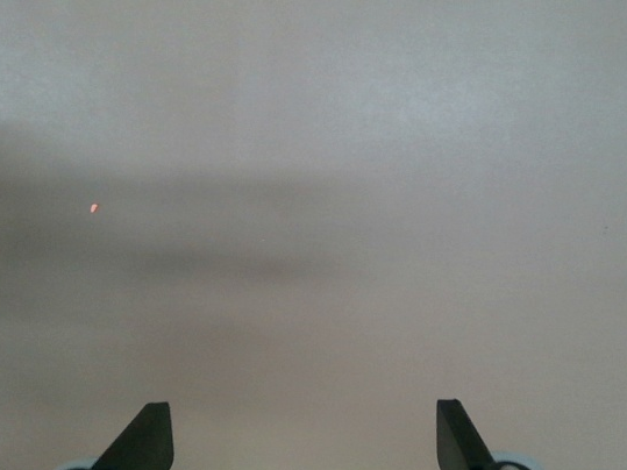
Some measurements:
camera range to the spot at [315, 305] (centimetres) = 58.5
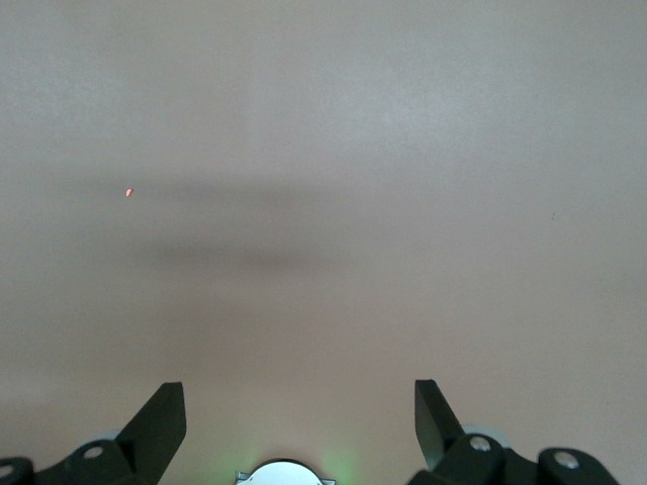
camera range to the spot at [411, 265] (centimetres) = 60.6
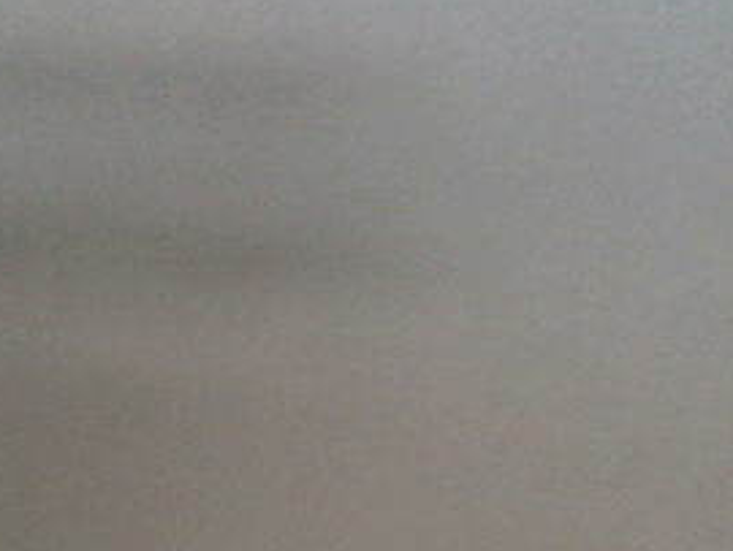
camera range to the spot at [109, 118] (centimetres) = 59.0
